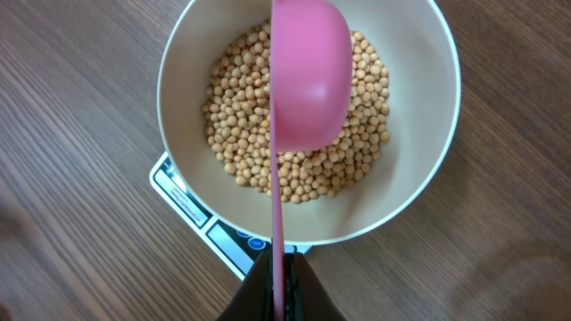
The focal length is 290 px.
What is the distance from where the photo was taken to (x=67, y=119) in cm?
30.2

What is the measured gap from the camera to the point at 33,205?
311 millimetres

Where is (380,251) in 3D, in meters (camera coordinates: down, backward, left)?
(0.079, -0.251, -0.085)

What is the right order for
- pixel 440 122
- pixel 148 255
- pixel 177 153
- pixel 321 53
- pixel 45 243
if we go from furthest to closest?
1. pixel 45 243
2. pixel 148 255
3. pixel 177 153
4. pixel 440 122
5. pixel 321 53

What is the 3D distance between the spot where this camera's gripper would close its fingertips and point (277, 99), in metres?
0.067

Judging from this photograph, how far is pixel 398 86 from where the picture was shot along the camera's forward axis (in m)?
0.199

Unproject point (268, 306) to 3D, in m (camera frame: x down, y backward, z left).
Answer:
(0.032, -0.064, 0.003)

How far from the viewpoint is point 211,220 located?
10.22 inches

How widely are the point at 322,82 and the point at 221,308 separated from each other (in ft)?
0.804

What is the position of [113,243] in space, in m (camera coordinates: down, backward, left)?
(0.086, -0.294, 0.173)

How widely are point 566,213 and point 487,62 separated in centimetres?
13.5

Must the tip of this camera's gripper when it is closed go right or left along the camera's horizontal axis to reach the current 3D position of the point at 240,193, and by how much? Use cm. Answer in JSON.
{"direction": "left", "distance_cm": 2.9}

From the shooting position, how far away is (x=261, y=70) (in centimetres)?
20.9

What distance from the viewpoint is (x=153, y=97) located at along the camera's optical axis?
28.6cm

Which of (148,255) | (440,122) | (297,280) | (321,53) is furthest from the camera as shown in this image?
(148,255)

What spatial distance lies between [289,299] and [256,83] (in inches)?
6.37

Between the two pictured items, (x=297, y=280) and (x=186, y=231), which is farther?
(x=186, y=231)

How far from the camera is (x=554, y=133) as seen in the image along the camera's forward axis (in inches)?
8.98

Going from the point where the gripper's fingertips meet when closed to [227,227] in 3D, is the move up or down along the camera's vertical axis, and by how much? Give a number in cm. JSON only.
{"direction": "down", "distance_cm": 2.5}

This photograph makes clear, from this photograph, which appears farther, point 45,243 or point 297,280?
point 45,243

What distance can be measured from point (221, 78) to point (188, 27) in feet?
0.142

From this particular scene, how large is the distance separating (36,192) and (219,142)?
25.0 centimetres

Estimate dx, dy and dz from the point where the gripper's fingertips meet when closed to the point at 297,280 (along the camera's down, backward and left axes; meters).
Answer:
(-0.005, 0.023, -0.004)

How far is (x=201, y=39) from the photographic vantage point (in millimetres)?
187

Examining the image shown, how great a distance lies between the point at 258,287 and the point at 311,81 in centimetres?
8.4

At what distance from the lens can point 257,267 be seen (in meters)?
0.080
